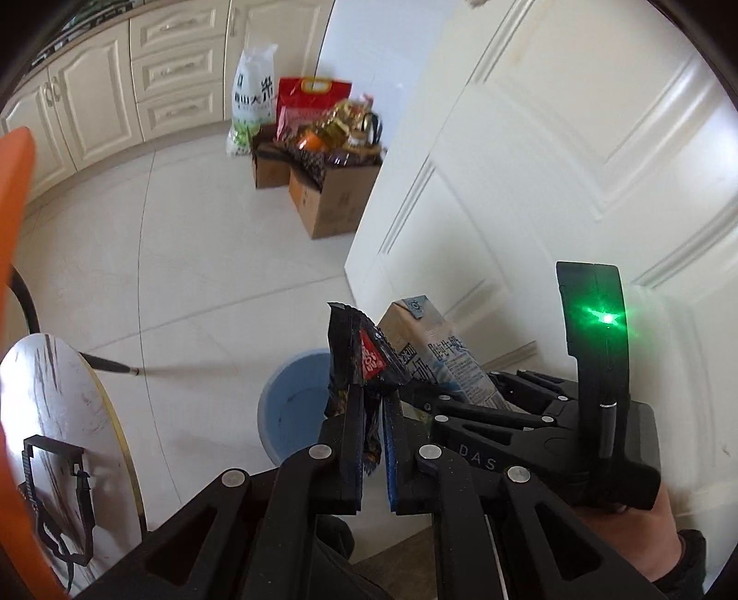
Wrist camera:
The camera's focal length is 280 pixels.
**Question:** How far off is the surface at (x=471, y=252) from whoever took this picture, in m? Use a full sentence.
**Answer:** The z-distance from the camera to the surface at (x=471, y=252) is 0.453 meters.

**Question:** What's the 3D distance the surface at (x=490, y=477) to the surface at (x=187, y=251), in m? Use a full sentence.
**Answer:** The distance separating the surface at (x=490, y=477) and the surface at (x=187, y=251) is roughly 1.042 meters.

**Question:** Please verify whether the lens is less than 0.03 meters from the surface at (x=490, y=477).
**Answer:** no

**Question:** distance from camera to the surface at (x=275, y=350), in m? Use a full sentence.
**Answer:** Seen from the camera, the surface at (x=275, y=350) lies at a depth of 0.795 meters.

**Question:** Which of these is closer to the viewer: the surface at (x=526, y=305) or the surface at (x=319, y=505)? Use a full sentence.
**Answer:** Between the surface at (x=526, y=305) and the surface at (x=319, y=505), the lens is nearest to the surface at (x=319, y=505).

